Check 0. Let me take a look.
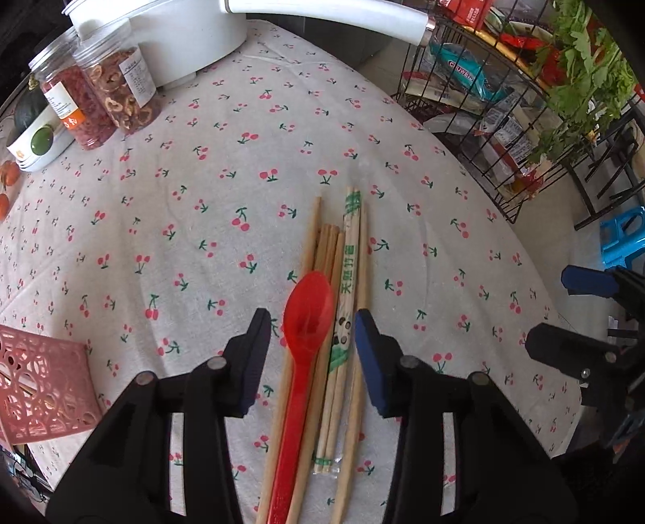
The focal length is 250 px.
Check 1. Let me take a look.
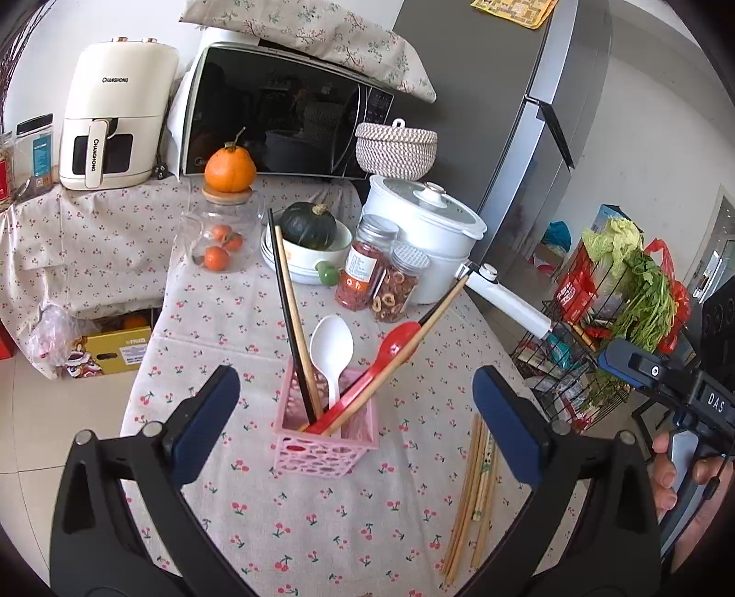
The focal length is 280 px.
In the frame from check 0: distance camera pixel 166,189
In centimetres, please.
The depth is 16.6 centimetres.
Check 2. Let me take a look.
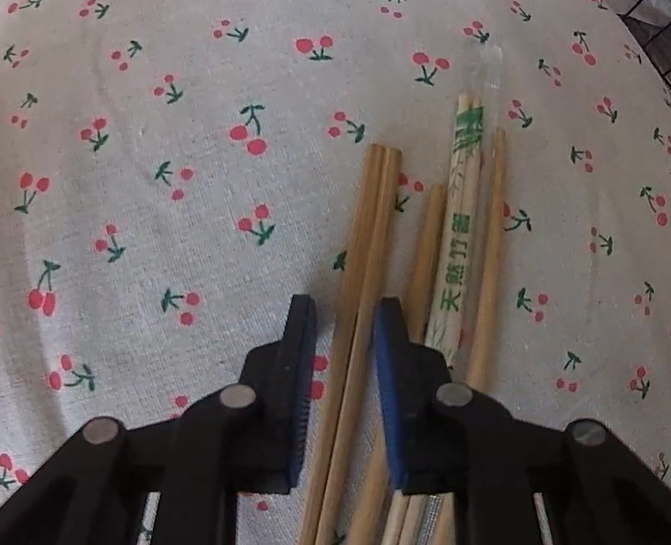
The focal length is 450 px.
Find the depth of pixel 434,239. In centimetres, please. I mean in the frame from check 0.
It's about 16.3 centimetres away.
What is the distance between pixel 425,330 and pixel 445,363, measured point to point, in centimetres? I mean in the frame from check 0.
Around 2.7 centimetres, point to point.
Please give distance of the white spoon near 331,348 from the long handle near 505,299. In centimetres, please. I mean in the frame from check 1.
Close to 36.4 centimetres.
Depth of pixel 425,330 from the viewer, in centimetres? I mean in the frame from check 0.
Roughly 14.1 centimetres.
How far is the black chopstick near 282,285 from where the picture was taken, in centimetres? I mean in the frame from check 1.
Roughly 21.8 centimetres.
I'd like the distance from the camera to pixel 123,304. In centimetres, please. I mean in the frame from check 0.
Maybe 13.5 centimetres.
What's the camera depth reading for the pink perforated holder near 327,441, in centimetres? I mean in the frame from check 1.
Around 17.6 centimetres.
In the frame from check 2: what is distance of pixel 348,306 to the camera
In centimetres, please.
About 13.1 centimetres from the camera.
